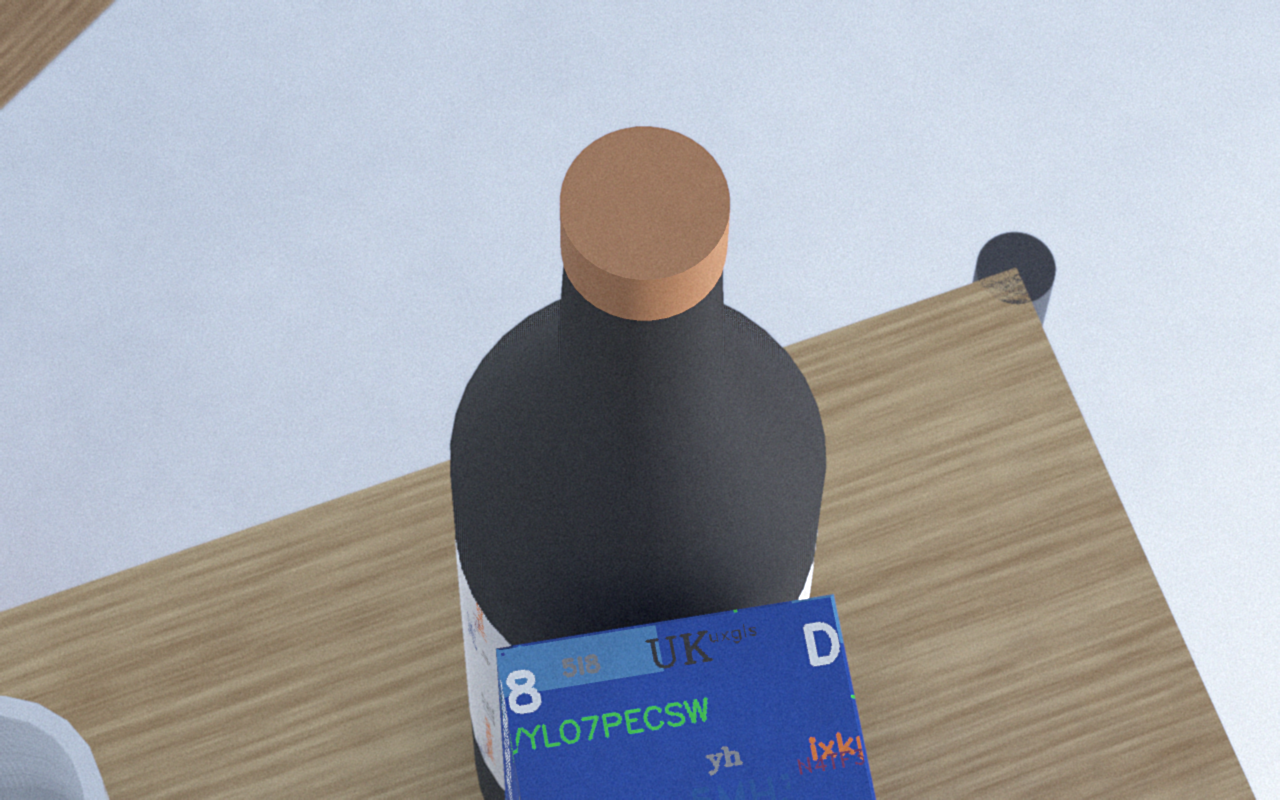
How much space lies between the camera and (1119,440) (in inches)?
58.67

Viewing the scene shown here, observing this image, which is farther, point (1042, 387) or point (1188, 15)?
point (1188, 15)

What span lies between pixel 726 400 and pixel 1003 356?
0.270 m

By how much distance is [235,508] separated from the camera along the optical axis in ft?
4.841

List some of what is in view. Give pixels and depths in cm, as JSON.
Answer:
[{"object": "bottle", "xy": [629, 432], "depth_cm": 75.2}]

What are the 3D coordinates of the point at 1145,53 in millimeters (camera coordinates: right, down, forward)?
(197, -135, 1555)

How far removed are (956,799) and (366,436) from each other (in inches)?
21.78

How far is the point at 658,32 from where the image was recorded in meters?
1.556

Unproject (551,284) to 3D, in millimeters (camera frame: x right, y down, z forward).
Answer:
(-34, -44, 1513)

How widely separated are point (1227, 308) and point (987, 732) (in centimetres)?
56.4

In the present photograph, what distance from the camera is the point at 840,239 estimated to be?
4.993 ft

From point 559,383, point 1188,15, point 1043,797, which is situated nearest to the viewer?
point 559,383

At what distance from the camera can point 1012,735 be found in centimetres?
97.7

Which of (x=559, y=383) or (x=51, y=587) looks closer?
(x=559, y=383)

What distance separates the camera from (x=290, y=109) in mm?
1541

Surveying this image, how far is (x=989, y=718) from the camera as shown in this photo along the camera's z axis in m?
0.979

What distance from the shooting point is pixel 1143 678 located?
98.4 cm
